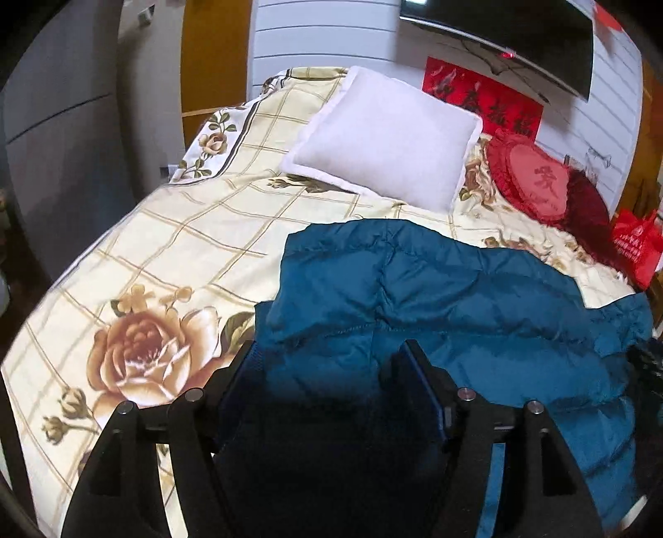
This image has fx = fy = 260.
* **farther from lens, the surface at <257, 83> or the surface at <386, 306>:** the surface at <257, 83>
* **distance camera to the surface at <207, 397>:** 7.1 cm
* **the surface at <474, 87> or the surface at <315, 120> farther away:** the surface at <474, 87>
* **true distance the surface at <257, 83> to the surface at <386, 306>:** 100.3 cm
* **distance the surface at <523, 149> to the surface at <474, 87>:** 28.5 cm
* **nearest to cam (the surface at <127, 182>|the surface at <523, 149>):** the surface at <523, 149>
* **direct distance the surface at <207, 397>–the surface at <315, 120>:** 58.1 cm
